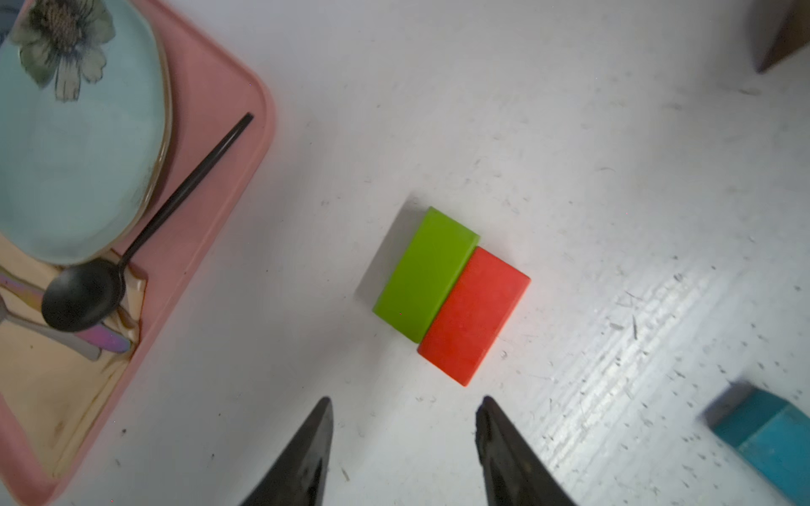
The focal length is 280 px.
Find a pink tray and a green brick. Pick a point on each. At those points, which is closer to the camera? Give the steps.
Pink tray: pixel (217, 90), depth ≈ 20.7 cm
Green brick: pixel (437, 255), depth ≈ 14.3 cm
Compare the depths: 14.3 < 20.7
Answer: green brick
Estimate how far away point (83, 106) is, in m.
0.23
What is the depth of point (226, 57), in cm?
20.1
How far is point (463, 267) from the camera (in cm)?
14.1
